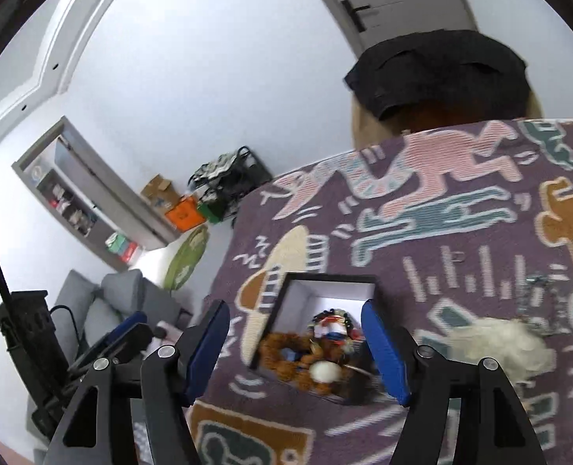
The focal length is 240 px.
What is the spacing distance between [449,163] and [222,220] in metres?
2.137

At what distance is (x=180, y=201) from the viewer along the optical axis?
2.378 m

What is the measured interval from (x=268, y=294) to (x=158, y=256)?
2849 millimetres

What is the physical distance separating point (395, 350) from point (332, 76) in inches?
63.95

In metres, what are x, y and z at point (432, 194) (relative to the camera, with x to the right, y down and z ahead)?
(0.202, -0.055, 0.290)

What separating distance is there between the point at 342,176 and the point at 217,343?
37.1 cm

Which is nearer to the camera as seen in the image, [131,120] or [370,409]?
[370,409]

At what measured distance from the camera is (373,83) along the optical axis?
45.0 cm

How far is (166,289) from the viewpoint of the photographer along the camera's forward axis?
80.88 inches

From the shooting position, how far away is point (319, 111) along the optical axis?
1.505 meters

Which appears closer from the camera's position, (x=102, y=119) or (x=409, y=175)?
(x=409, y=175)

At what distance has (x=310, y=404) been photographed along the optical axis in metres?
0.202

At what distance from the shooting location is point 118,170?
7.174 ft

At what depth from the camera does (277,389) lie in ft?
0.763

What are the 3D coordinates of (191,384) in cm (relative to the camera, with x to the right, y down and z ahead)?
(-3.3, 5.1, 6.5)

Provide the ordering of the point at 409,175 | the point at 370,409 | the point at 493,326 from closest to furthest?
the point at 493,326 → the point at 370,409 → the point at 409,175

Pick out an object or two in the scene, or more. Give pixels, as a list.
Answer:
- whitish bracelet (498, 344)

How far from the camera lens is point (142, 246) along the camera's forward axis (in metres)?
2.990
